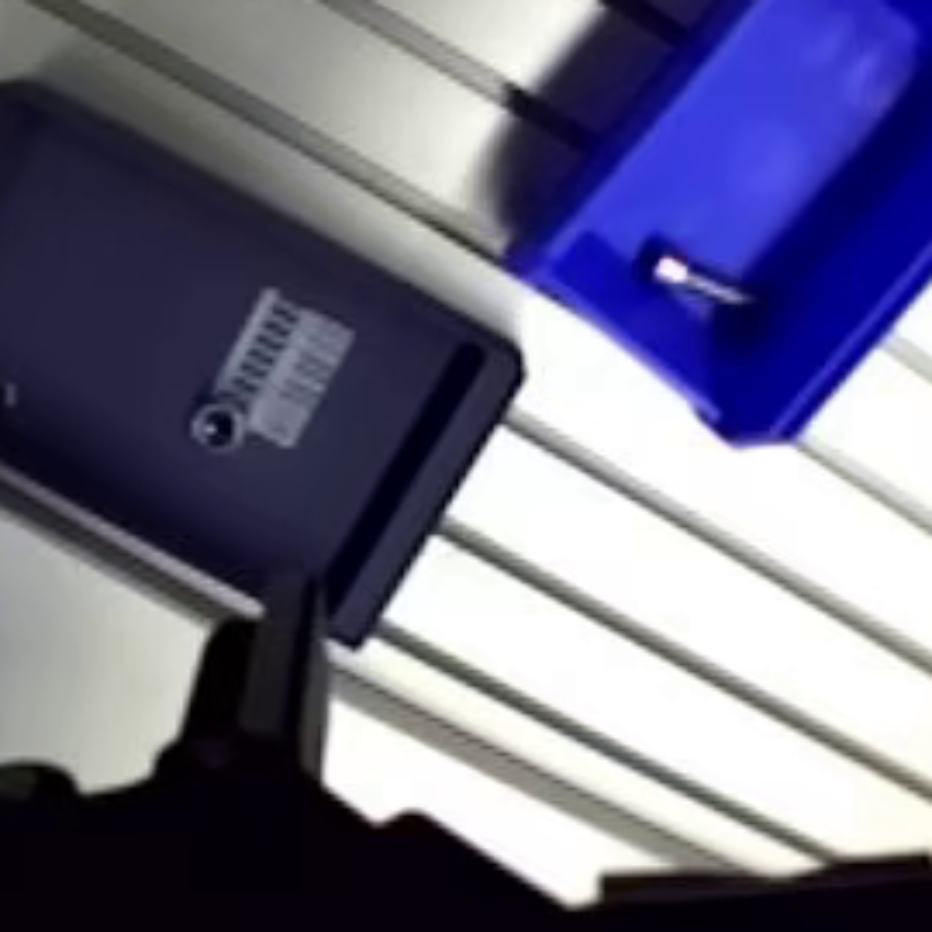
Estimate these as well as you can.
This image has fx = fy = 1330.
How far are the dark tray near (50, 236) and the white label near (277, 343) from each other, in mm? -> about 92 millimeters
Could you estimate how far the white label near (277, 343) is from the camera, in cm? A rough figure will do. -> about 47 centimeters
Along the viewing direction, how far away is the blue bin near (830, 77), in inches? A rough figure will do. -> about 17 inches
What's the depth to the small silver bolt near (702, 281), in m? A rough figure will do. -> about 0.46 meters
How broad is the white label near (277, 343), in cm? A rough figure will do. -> about 4 centimeters
